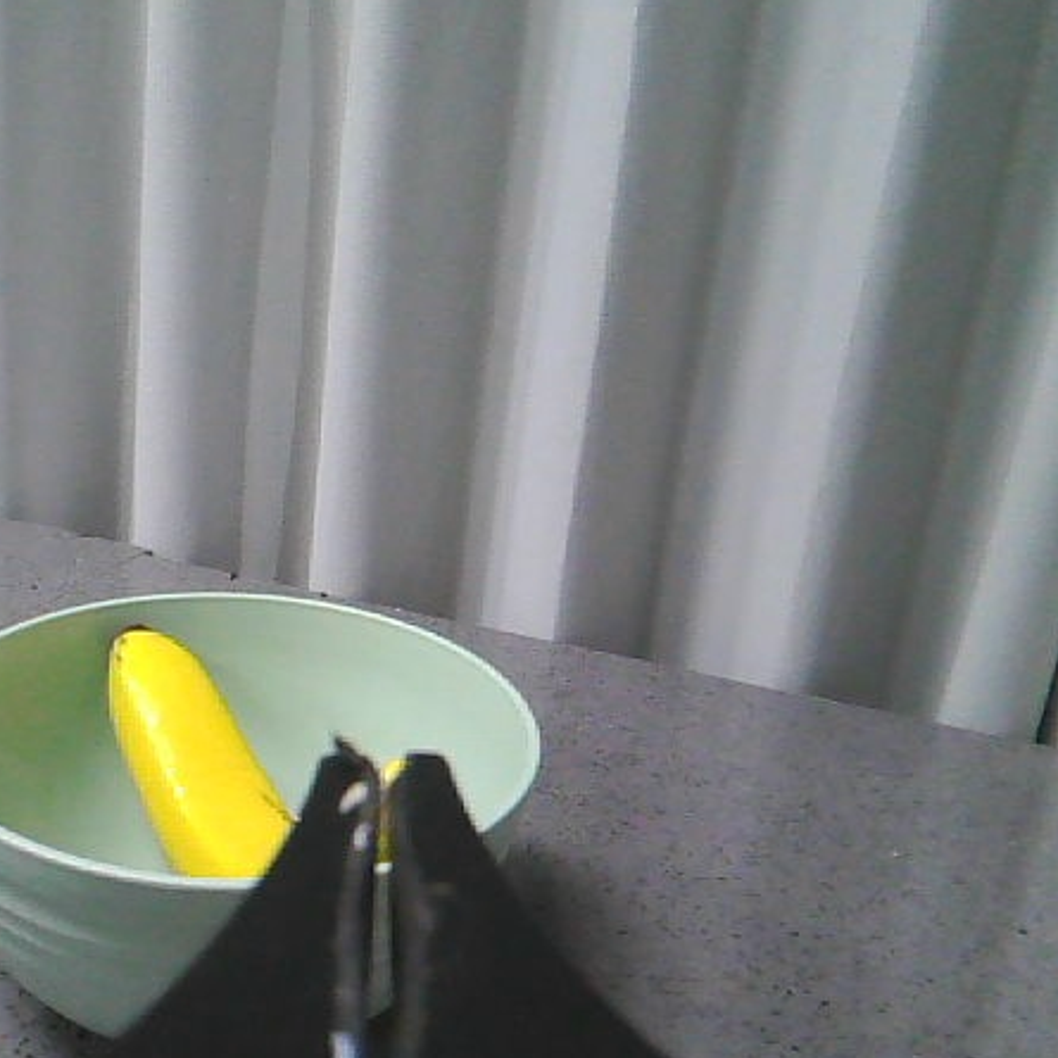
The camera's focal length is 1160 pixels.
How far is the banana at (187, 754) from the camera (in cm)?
38.7
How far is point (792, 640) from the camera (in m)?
0.672
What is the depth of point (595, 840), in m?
0.499
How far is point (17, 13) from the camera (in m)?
0.734
